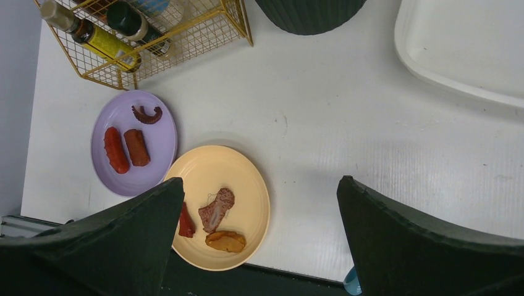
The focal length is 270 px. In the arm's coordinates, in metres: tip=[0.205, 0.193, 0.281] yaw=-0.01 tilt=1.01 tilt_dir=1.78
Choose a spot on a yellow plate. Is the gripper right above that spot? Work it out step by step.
Yellow plate: pixel (241, 169)
Going straight down, the gripper lands at: (320, 177)
Error right in the picture ≈ -0.125 m
Error up in the picture ≈ 0.013 m
Picture right, in the arm's axes = (cos(yaw), sin(yaw)) = (cos(-0.01), sin(-0.01)) = (1.000, -0.010)
Picture up, in the arm's axes = (-sin(yaw), cos(yaw)) = (0.010, 1.000)
Move = error right * picture right + error up * picture up = -0.125 * (1.000, -0.010) + 0.013 * (0.010, 1.000) = (-0.125, 0.014) m
New position = tip + move = (0.205, 0.193) + (-0.125, 0.014) = (0.080, 0.207) m
Distance to move = sqrt((-0.125)^2 + 0.014^2) = 0.126 m
Lined up (within 0.02 m)? 0.126 >= 0.02, so no
